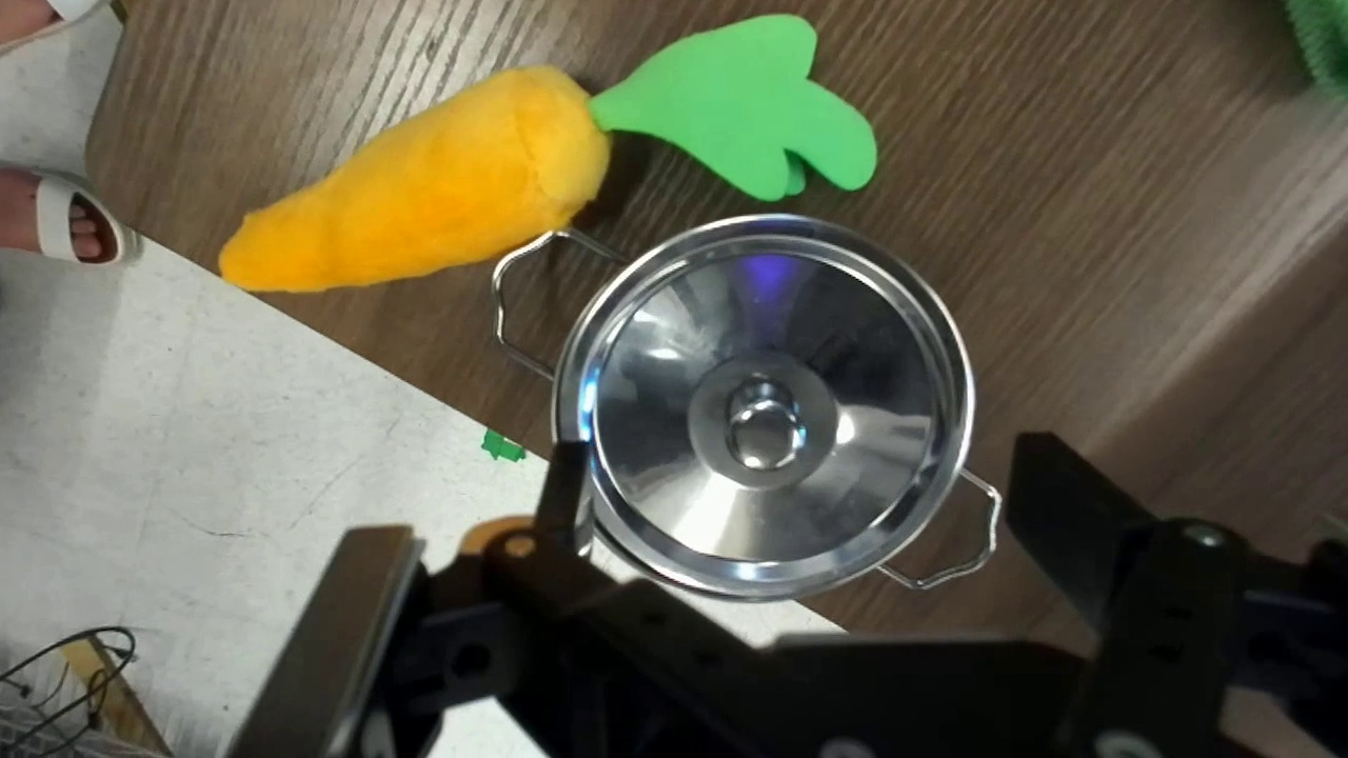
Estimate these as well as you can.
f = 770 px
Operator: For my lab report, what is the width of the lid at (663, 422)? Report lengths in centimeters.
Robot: 10.2 centimetres
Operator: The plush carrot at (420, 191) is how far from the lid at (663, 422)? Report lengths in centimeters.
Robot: 7.8 centimetres
